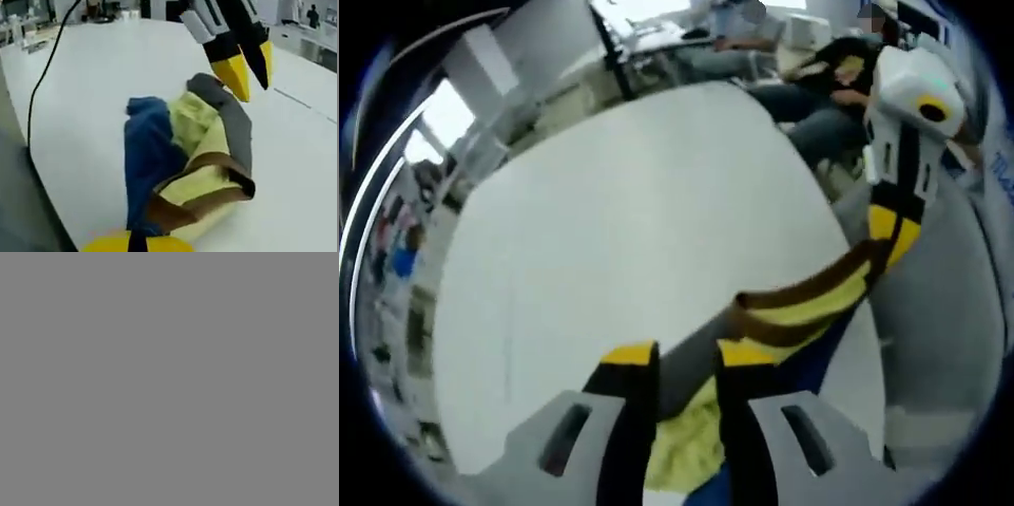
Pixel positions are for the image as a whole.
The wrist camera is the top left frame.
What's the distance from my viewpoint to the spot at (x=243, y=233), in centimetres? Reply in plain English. From the viewpoint of this photo, the spot at (x=243, y=233) is 21.2 cm away.
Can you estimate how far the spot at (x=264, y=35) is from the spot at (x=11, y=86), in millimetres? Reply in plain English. From the spot at (x=11, y=86) to the spot at (x=264, y=35) it is 683 mm.
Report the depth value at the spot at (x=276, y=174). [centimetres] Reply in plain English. The spot at (x=276, y=174) has a depth from the camera of 28.9 cm.
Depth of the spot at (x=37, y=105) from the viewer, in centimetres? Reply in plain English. The distance between the lens and the spot at (x=37, y=105) is 43.1 cm.
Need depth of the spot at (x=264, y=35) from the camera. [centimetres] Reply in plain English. From where the picture was taken, the spot at (x=264, y=35) is about 18.3 cm away.
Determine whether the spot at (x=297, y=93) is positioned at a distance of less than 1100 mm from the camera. Yes
